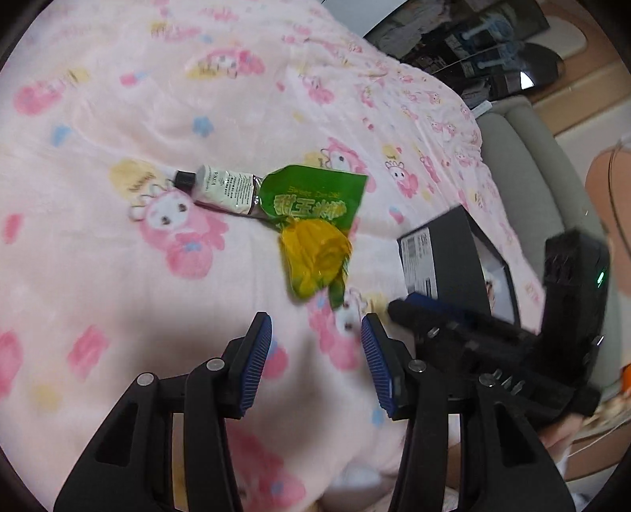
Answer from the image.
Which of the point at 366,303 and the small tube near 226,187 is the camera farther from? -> the point at 366,303
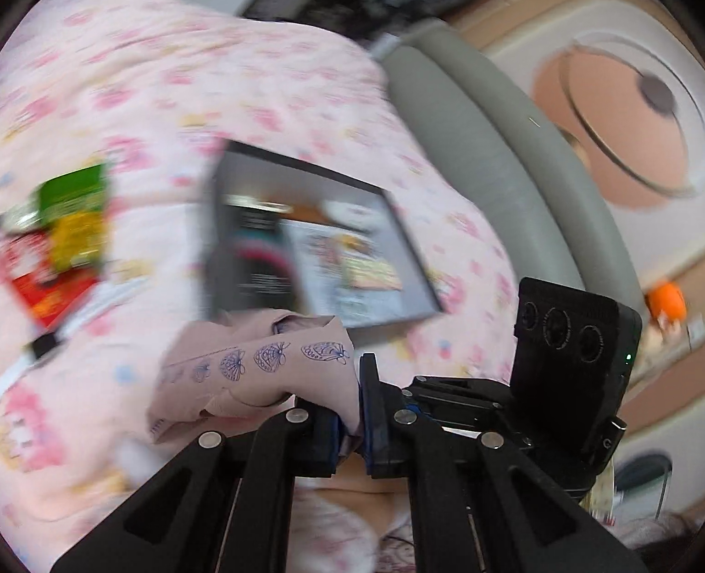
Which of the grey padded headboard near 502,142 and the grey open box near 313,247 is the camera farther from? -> the grey padded headboard
